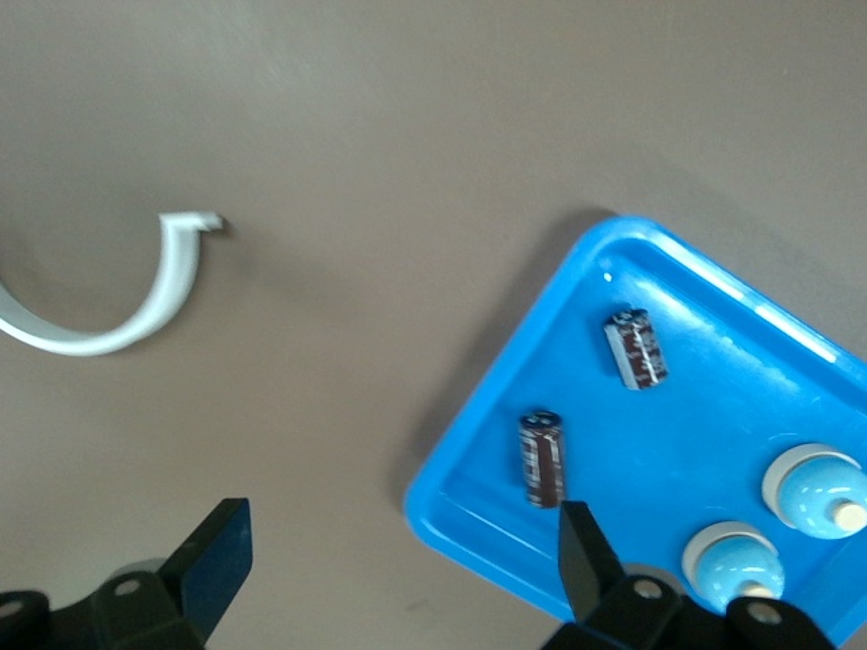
Give me the width of the dark brown capacitor @ (x=539, y=427), please.
=> 2.7 cm.
From end to end, how long is the dark brown capacitor @ (x=539, y=427)?
=> 6.6 cm.
what is distance between the dark brown capacitor @ (x=539, y=427) and the tray @ (x=669, y=459)
=> 10.9 cm.
